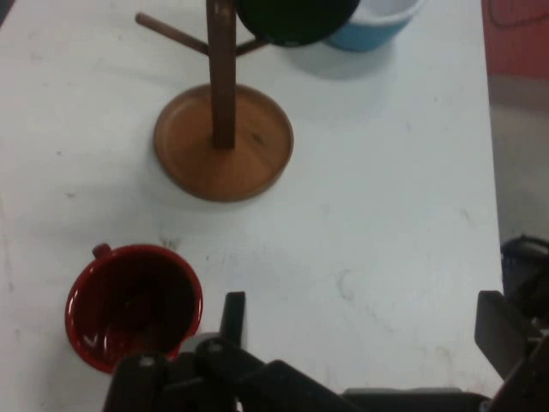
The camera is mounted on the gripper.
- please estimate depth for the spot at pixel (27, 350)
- Approximately 45.4 cm.
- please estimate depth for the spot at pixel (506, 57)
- Approximately 142.2 cm.
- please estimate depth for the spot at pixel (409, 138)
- Approximately 59.5 cm.
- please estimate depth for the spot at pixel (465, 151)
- Approximately 59.0 cm.
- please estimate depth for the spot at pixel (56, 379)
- Approximately 44.4 cm.
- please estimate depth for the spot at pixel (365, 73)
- Approximately 64.1 cm.
